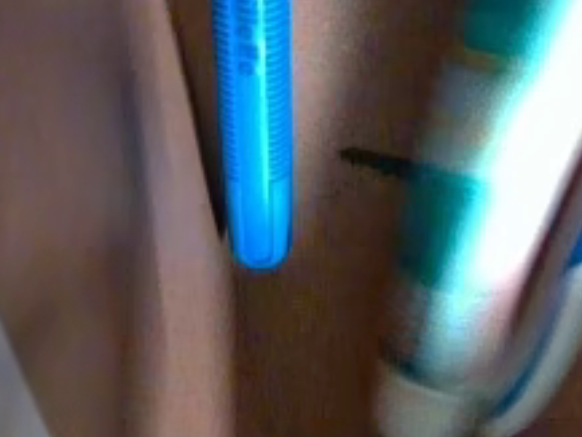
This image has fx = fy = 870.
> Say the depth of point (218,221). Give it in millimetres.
around 157 mm
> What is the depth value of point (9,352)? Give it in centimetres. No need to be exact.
around 7 cm
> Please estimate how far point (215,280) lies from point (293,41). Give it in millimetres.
around 43 mm
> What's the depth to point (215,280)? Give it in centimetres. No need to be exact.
around 15 cm
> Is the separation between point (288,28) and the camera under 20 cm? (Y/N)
Y
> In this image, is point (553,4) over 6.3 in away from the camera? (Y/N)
N
